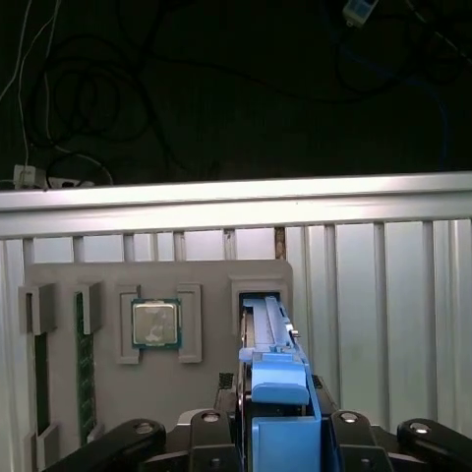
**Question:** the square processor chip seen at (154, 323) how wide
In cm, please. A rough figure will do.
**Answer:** Roughly 4 cm

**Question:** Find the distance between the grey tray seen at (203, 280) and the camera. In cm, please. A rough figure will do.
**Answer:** Roughly 30 cm

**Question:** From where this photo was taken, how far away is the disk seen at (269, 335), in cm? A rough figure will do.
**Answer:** Roughly 17 cm

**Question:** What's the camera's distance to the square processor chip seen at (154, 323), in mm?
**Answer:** Roughly 287 mm

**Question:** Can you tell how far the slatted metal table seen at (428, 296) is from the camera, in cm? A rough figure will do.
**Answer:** Roughly 31 cm

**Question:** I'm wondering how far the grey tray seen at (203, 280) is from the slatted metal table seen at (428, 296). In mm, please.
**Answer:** Roughly 181 mm

